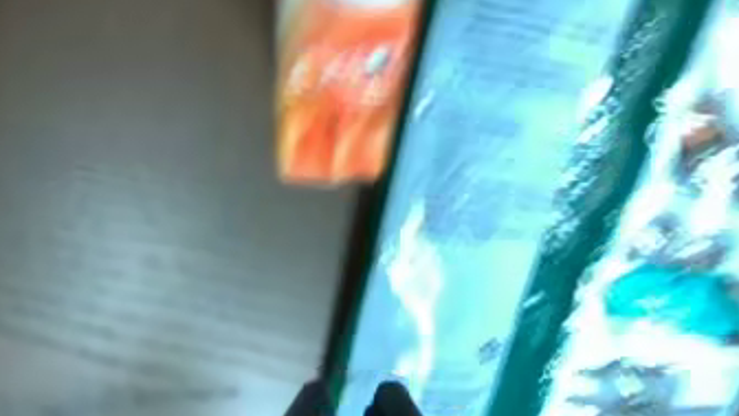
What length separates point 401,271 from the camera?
21.6cm

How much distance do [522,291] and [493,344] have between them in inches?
0.79

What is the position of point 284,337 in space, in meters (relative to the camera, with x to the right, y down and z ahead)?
(-0.029, 0.045, 0.249)

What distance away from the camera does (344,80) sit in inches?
7.81

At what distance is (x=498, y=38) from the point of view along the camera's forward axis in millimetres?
193

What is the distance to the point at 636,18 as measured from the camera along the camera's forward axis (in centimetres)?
19.0

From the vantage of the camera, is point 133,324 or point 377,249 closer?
point 377,249

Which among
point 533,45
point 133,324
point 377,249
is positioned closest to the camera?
point 533,45

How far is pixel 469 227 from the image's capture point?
0.697 feet

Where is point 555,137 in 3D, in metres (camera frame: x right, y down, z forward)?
(0.052, -0.020, 0.203)

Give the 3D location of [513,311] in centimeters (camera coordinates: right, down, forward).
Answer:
(4.4, 3.2, 22.5)

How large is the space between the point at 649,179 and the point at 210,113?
0.439ft

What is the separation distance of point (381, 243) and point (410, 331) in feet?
0.104

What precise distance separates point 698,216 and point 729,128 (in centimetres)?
2.8

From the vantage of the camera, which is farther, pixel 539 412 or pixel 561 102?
pixel 539 412

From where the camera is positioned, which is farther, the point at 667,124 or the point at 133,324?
the point at 133,324

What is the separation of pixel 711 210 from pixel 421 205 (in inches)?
3.37

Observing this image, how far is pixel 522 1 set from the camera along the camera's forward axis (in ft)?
0.623

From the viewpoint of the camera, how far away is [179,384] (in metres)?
0.247

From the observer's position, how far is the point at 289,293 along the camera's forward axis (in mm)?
245

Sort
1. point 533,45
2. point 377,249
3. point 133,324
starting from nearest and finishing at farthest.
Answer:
point 533,45
point 377,249
point 133,324

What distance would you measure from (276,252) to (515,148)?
0.087m

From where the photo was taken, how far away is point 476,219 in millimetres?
212
